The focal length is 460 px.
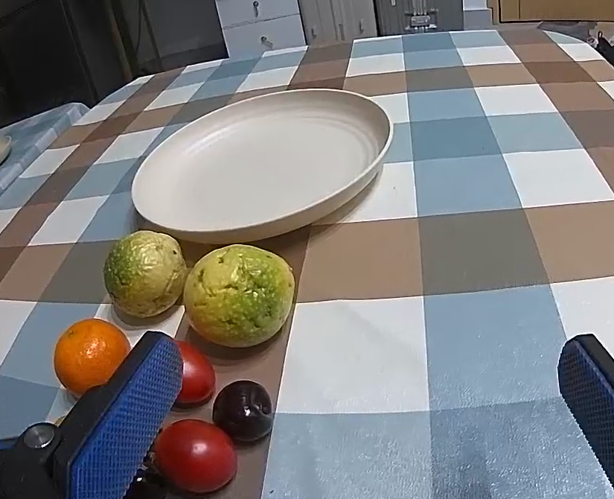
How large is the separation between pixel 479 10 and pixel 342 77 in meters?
2.418

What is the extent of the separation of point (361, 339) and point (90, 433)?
0.154 m

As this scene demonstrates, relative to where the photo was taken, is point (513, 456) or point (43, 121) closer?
point (513, 456)

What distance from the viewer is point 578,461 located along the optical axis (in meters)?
0.139

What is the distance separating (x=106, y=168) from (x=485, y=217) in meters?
0.364

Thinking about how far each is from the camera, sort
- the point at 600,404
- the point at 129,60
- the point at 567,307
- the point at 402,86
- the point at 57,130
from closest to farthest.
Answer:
1. the point at 600,404
2. the point at 567,307
3. the point at 402,86
4. the point at 57,130
5. the point at 129,60

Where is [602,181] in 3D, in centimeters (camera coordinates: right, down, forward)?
(19.6, -4.3, 25.6)

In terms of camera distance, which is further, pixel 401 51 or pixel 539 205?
pixel 401 51

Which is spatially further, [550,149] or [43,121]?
[43,121]

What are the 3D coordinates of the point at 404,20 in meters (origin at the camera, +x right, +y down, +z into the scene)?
(0.416, -1.021, 1.823)

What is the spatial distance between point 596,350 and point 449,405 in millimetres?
98

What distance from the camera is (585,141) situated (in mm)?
294

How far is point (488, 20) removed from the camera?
2.344 m

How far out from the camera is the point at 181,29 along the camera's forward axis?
226.7 cm

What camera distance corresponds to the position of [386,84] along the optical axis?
44.3 centimetres

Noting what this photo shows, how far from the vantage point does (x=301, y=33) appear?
5.920 ft

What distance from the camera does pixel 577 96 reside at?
0.350 meters

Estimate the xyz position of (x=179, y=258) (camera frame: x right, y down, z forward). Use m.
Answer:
(-0.070, 0.005, 0.245)

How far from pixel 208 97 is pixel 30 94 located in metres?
2.216

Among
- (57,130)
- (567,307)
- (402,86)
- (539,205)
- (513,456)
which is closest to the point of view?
(513,456)

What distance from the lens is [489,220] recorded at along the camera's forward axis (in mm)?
255

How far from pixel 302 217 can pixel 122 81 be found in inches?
91.04

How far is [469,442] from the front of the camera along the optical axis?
0.161m
